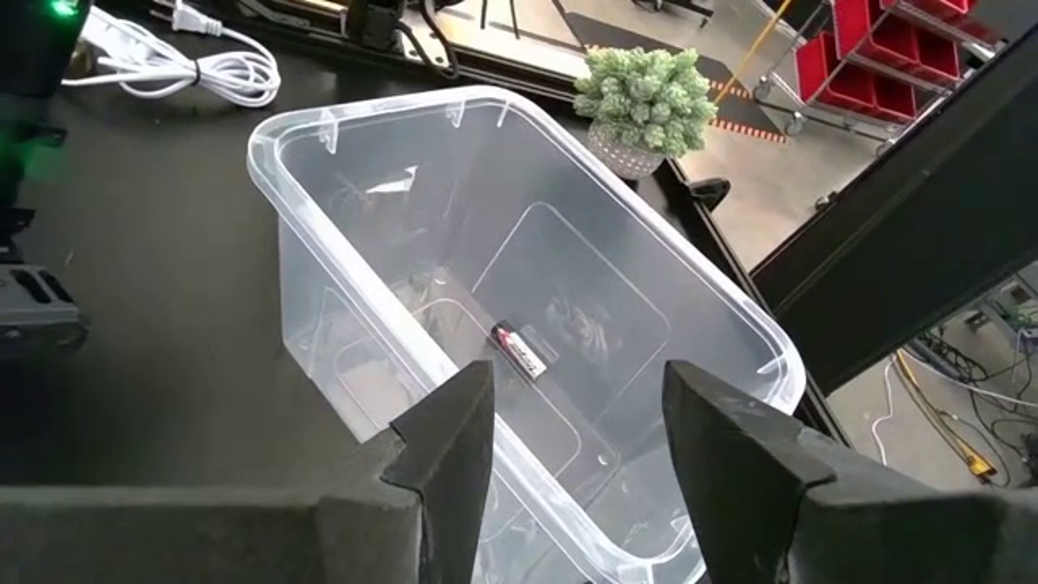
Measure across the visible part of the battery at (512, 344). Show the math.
Real span ≈ 5.0 cm
Edge pixels: (495, 325), (540, 374)
Span in the image = √((540 - 495)² + (374 - 325)²) = 67 px
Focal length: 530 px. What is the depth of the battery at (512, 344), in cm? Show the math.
Depth = focal length × real span / span in the image = 530 × 5.0 / 67 = 39.6 cm
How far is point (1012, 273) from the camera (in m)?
1.419
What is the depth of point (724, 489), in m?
0.078
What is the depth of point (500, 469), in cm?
18.4
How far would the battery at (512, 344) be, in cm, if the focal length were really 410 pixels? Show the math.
Depth = focal length × real span / span in the image = 410 × 5.0 / 67 = 30.6 cm
